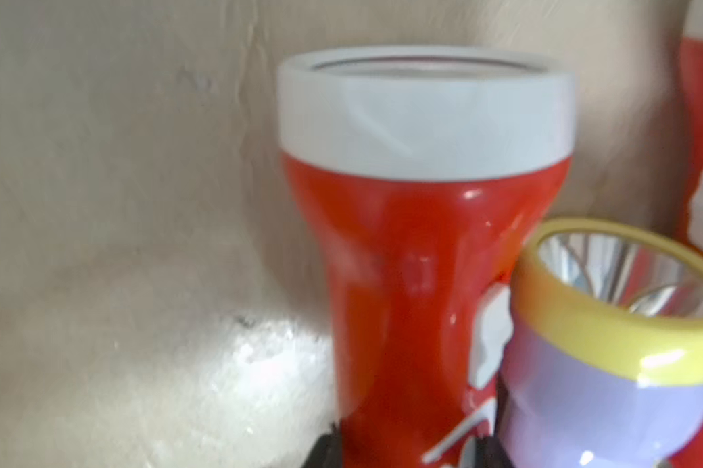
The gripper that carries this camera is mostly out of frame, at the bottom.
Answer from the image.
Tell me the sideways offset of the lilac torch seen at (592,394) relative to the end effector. 1.3 in right
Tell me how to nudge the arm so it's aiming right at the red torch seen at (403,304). 0.1 in left, 1.6 in up
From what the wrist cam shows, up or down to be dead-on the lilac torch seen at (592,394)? Up
